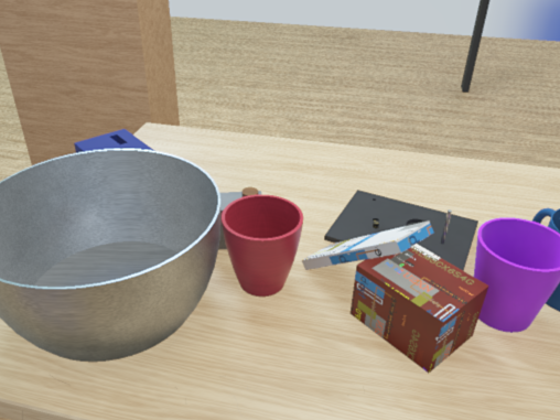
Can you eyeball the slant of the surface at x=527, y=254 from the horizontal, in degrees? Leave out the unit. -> 82
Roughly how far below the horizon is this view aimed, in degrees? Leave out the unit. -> 33
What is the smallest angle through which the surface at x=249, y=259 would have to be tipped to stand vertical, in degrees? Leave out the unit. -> 8
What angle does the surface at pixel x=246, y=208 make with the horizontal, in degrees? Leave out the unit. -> 85
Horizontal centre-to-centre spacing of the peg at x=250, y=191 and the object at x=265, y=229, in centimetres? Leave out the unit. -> 9
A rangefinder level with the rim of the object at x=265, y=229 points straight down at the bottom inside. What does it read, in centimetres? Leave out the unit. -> 9
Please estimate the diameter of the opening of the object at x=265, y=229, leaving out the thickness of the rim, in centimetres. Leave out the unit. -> 8
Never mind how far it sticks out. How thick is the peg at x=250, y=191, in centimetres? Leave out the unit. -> 2
